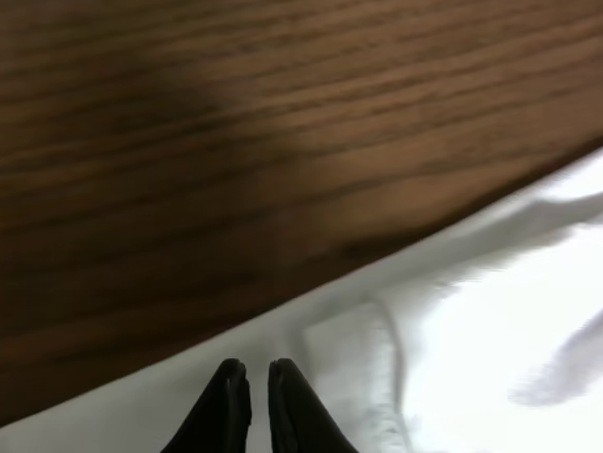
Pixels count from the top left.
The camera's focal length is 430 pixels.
The camera sees the surface at <190, 86> at a depth of 11cm.
Given the surface at <180, 247> and the surface at <586, 162>, the farther one from the lens is the surface at <586, 162>.
distance from the surface at <560, 321> to the surface at <530, 398> is roughly 2cm
The camera sees the surface at <380, 334> at a depth of 11cm.
The image puts the surface at <560, 321> at a depth of 12cm.
The camera sees the surface at <530, 398> at a depth of 12cm.
The image puts the surface at <422, 259> at a depth of 12cm.
